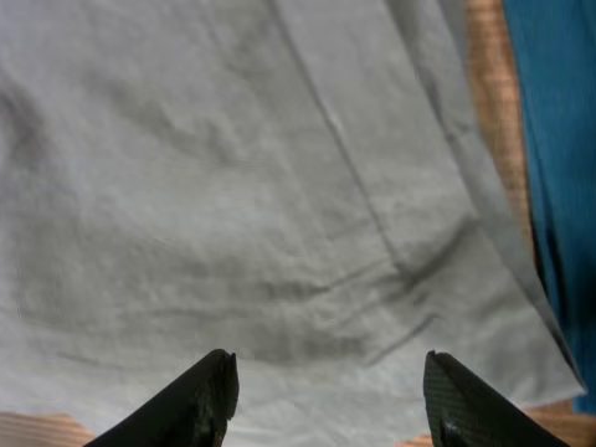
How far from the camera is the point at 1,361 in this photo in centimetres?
27.8

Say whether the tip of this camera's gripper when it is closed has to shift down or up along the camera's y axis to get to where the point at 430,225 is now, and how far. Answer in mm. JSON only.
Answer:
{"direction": "up", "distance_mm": 34}

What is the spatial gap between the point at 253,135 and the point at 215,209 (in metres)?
0.04

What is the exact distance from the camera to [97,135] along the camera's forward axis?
0.17 meters

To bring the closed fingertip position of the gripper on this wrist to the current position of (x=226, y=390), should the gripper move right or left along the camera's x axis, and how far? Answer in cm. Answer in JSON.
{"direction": "left", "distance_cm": 2.4}

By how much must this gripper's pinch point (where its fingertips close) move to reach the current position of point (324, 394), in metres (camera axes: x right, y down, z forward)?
(0.005, 0.046, 0.095)

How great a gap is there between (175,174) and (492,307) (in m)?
0.14

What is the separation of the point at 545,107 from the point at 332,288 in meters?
0.10

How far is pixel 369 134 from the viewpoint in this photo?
0.14m

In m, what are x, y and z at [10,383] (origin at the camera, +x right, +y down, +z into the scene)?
(-0.192, 0.107, 0.285)

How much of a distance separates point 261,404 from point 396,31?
181 millimetres

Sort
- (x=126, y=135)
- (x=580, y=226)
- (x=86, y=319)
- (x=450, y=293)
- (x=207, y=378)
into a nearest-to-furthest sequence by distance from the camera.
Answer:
(x=207, y=378) < (x=580, y=226) < (x=450, y=293) < (x=126, y=135) < (x=86, y=319)

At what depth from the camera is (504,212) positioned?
0.423ft

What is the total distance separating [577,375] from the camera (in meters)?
0.14

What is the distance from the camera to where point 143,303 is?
0.681ft

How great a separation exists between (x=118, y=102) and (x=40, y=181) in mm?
66

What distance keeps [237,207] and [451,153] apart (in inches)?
3.34

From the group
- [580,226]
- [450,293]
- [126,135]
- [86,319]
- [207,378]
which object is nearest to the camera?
[207,378]

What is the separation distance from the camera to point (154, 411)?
0.07 m

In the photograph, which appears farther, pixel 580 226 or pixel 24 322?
pixel 24 322

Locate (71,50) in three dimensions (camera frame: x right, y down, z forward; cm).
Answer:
(-8.8, -6.8, 16.3)

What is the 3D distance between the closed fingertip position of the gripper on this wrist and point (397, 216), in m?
0.07

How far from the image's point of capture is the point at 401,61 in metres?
0.12

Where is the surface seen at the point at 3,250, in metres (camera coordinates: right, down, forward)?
(-0.158, 0.014, 0.229)

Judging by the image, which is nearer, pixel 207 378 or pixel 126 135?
pixel 207 378

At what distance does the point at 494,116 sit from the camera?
11.9 cm

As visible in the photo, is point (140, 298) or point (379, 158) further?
point (140, 298)
